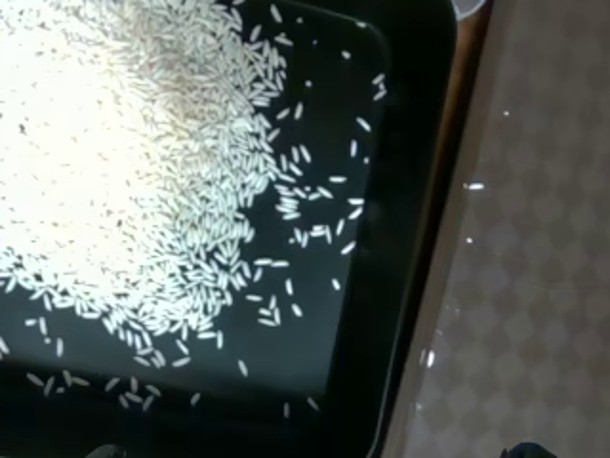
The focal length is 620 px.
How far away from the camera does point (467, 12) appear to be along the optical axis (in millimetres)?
255

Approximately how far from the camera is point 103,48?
0.759 ft

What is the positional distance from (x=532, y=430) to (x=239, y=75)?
0.640 feet

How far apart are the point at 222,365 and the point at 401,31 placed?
5.80 inches

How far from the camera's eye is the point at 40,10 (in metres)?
0.228

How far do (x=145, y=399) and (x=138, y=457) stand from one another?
1.20 inches

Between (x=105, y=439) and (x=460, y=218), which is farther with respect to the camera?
(x=460, y=218)

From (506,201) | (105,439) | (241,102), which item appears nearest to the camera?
(105,439)

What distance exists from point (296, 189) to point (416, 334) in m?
0.078

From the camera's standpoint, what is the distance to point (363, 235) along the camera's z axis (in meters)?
0.251

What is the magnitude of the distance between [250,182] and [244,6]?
6.7cm

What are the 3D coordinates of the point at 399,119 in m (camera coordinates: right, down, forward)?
(0.038, -0.043, 0.248)

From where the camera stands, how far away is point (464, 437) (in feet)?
0.853

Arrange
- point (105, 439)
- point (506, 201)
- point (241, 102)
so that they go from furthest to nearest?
1. point (506, 201)
2. point (241, 102)
3. point (105, 439)

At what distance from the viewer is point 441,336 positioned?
0.845 ft

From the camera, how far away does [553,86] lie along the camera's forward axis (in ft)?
0.878

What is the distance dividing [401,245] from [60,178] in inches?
5.04

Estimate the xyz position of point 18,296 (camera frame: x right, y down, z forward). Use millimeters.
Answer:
(-105, 25, 226)

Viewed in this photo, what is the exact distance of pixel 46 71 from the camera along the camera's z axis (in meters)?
0.228

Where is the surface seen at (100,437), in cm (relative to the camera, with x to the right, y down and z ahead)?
(-7.3, 7.4, 21.7)

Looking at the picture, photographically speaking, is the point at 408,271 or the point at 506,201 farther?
the point at 506,201

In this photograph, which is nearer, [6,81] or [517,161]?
[6,81]

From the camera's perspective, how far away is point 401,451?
254 millimetres
